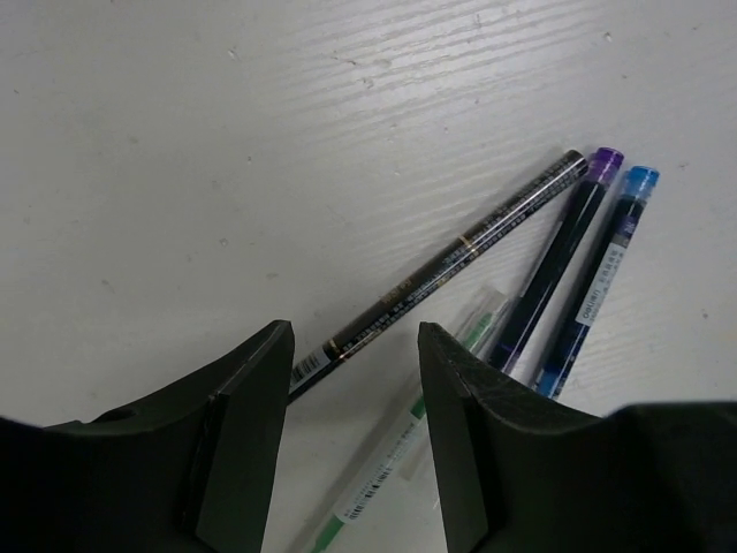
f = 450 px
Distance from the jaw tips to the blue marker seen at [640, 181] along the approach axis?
around 4.1 centimetres

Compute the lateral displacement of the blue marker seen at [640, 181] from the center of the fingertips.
9.8 centimetres to the right

